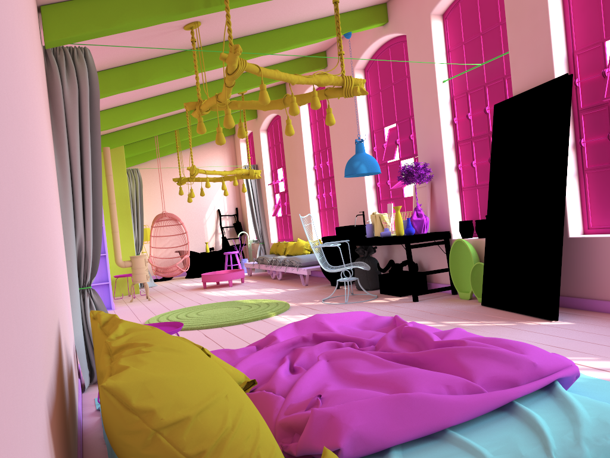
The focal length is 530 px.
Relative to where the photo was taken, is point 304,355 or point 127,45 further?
point 127,45

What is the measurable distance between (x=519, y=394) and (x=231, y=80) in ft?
11.0

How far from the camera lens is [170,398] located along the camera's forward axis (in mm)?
1440

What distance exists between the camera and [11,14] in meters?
1.52

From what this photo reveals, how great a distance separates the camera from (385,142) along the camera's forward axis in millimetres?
8364

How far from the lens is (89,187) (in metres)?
4.33

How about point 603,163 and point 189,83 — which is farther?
point 189,83

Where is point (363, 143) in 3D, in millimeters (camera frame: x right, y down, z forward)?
(814, -1283, 7401)

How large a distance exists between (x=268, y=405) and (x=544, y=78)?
178 inches

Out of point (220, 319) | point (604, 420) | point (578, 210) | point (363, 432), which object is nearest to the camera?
point (363, 432)

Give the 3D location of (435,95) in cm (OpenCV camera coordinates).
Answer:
(168, -180, 678)

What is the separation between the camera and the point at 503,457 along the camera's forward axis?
187 cm

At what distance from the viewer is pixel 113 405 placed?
1331 millimetres

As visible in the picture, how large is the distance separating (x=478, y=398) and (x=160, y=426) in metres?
1.31

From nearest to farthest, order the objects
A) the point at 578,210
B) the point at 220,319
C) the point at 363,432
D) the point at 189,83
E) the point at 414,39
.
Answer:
the point at 363,432
the point at 578,210
the point at 220,319
the point at 414,39
the point at 189,83

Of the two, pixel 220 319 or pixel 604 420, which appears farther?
pixel 220 319

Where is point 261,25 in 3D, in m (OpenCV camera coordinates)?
(-0.53, -2.58, 6.52)

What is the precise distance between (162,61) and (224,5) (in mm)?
2022

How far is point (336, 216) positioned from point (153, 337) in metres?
8.49

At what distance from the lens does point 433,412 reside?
2014 millimetres

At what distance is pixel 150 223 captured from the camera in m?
14.2

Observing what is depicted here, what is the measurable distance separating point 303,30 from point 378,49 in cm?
168

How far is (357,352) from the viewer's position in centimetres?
264
